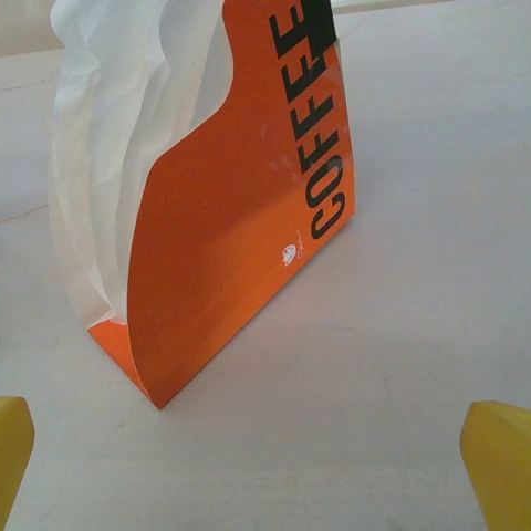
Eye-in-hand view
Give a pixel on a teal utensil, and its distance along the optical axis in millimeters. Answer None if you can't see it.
None
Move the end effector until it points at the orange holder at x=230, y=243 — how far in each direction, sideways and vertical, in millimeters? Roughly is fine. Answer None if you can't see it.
Left by 6 mm / up by 9 mm.
